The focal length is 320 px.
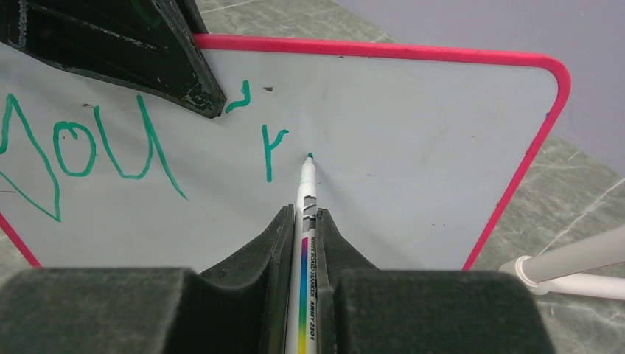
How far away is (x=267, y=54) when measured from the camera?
0.515ft

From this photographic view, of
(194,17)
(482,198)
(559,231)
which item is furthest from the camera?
(559,231)

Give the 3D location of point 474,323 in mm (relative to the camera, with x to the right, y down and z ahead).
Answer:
(15, 14, 30)

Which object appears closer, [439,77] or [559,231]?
[439,77]

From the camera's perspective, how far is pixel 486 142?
0.19 meters

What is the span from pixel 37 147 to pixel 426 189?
23.6 centimetres

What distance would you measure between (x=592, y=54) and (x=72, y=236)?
1.913 ft

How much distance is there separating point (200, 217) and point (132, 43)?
0.392 ft

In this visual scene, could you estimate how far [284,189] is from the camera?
208 millimetres

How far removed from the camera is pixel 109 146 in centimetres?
18.4

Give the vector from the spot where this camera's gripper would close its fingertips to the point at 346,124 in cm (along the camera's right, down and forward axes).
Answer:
(2.2, -4.8, 3.1)

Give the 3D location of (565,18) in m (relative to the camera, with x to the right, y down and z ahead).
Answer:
(0.308, -0.195, 0.394)

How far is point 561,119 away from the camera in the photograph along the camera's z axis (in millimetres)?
474

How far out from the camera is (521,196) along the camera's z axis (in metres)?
0.44

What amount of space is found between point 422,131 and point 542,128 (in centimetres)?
7.0

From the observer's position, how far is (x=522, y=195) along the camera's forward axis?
43.8cm

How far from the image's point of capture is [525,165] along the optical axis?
20.0cm

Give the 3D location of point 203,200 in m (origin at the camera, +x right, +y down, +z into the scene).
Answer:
(-0.075, 0.016, 0.210)

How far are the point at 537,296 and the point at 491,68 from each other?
33.5cm

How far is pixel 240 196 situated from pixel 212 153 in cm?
3.6

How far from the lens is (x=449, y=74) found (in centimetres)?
16.4

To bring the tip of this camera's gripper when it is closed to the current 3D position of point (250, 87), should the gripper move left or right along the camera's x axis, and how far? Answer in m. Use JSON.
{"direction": "left", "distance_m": 0.029}

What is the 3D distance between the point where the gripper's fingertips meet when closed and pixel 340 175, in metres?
0.06

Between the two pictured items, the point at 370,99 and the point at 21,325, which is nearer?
the point at 21,325

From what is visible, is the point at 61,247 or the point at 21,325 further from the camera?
the point at 61,247

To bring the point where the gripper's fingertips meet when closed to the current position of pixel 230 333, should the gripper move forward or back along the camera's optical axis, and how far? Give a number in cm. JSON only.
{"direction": "back", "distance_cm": 9.7}

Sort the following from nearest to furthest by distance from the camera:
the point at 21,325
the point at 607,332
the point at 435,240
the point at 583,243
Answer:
1. the point at 21,325
2. the point at 435,240
3. the point at 583,243
4. the point at 607,332
